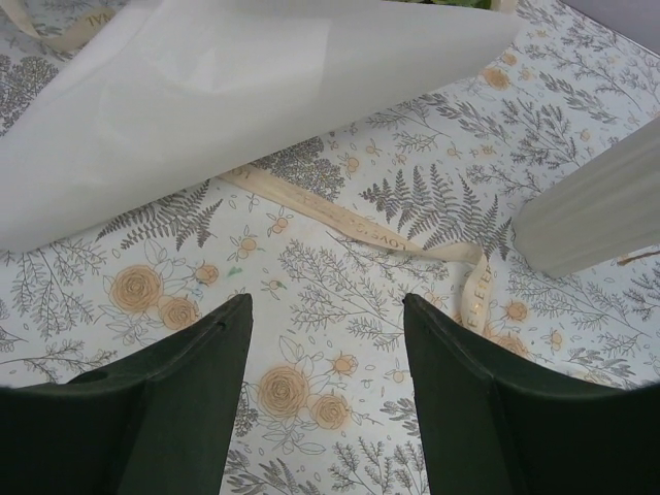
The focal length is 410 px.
Suppose a robot must pull the white ribbed ceramic vase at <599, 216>, not push it, so it lines up with the image centre. Which side of the white ribbed ceramic vase should the gripper hold, left or right?
Answer: left
From the camera's own point of view, is the white ribbed ceramic vase toward its right or left?
Answer: right
Starting from the centre of the picture, which direction leads away from the white wrapping paper at <189, 90>, right or left?
Answer: right
